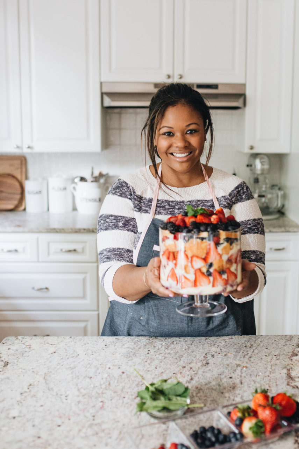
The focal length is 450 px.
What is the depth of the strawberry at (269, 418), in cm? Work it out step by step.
Edges: (267, 405), (267, 434)
Real span: about 5.0 cm
Apparent span = 434 - 405 = 29 px
Distance from the camera = focal length * real span / apparent span = 450 * 5.0 / 29 = 77.6 cm
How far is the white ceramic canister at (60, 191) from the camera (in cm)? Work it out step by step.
Edges: (59, 174), (60, 213)
Real span: about 25.1 cm
Apparent span = sqrt((60 - 59)^2 + (213 - 174)^2) = 39 px
Distance from the camera = focal length * real span / apparent span = 450 * 25.1 / 39 = 289.6 cm
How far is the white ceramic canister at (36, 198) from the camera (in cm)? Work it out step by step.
Edges: (36, 179), (36, 212)
Real span: about 21.2 cm
Apparent span = 212 - 179 = 33 px
Distance from the camera = focal length * real span / apparent span = 450 * 21.2 / 33 = 289.1 cm
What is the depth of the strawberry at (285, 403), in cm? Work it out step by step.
Edges: (278, 393), (291, 415)
Real span: about 4.7 cm
Apparent span = sqrt((291 - 278)^2 + (415 - 393)^2) = 26 px
Distance from the camera = focal length * real span / apparent span = 450 * 4.7 / 26 = 81.3 cm
